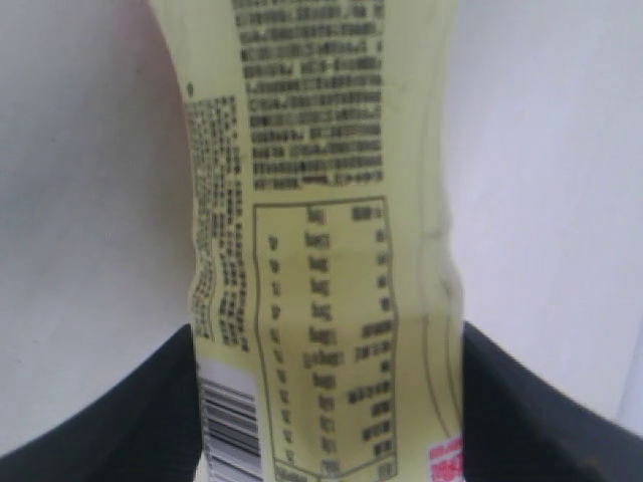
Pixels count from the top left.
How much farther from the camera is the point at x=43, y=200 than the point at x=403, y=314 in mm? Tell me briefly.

Approximately 30 millimetres.

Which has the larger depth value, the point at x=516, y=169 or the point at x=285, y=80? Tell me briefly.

It would be the point at x=516, y=169.

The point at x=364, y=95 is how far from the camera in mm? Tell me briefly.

Estimated at 73 millimetres.

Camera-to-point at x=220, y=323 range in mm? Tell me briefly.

Maybe 83 millimetres.

